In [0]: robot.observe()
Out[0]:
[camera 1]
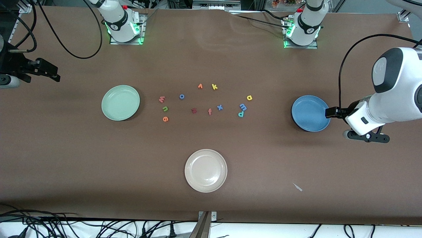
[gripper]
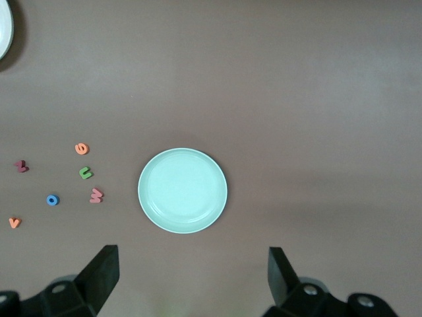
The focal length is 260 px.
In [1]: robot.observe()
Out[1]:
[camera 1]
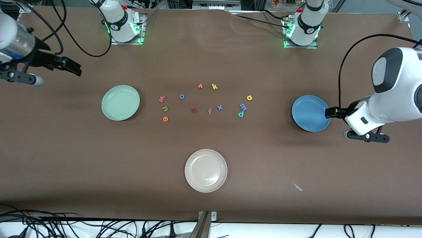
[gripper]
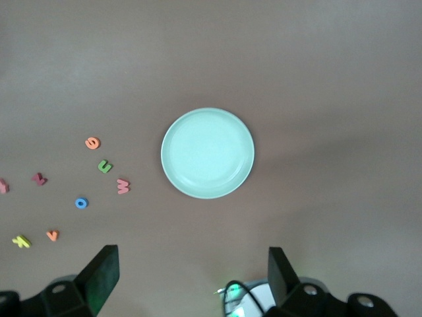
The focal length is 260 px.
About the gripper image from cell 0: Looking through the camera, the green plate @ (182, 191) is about 58.7 centimeters away.
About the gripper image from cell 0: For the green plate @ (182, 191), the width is 20.0 centimeters.
